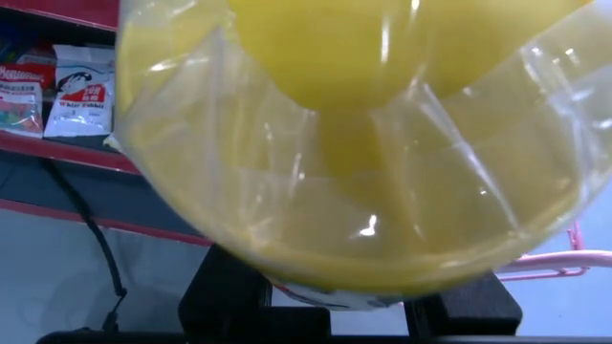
Prompt: What's the 3D distance the point at <120, 257> to the point at <83, 284>?
Response: Approximately 12.6 centimetres

Prompt: the depth at the point at <124, 263>?
Response: Approximately 103.3 centimetres

Prompt: Report the depth value at the point at <55, 202>.
Response: Approximately 101.9 centimetres

Prompt: camera to the point at <118, 235> distance pls
Response: Approximately 106.2 centimetres

